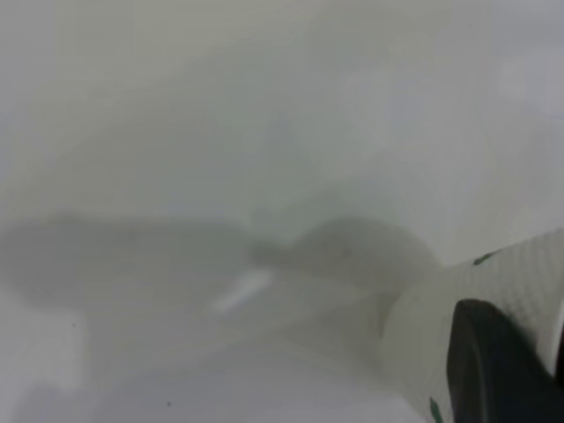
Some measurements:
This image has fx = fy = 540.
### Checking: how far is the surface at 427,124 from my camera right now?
26.7 centimeters

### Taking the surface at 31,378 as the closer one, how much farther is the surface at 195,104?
3.4 centimeters

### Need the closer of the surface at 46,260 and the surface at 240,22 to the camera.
the surface at 46,260

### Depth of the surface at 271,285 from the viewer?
23.5 centimeters

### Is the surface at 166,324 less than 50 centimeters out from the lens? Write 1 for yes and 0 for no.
1

